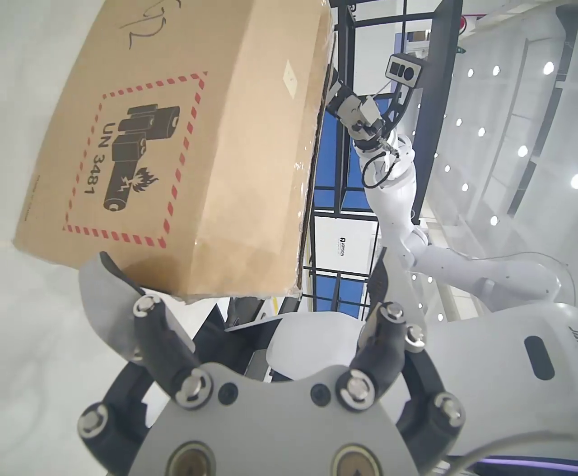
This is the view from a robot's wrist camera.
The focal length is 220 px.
So which is further, pixel x=417, y=72 or pixel x=330, y=353?
(1) pixel x=330, y=353
(2) pixel x=417, y=72
1
Who's closer to the camera, pixel x=467, y=327 or pixel x=479, y=54?
(1) pixel x=467, y=327
(2) pixel x=479, y=54
1
Is pixel x=404, y=65 less than 80 centimeters away from where the picture was taken?
(1) No
(2) Yes
2
the depth at pixel x=462, y=94?
(1) 379.9 centimeters
(2) 178.1 centimeters
(3) 260.2 centimeters
(4) 122.0 centimeters
1
Not the pixel distance, the real one: how far is pixel x=417, y=72 from pixel x=404, y=65?
(1) 1.4 centimeters
(2) 2.4 centimeters
2
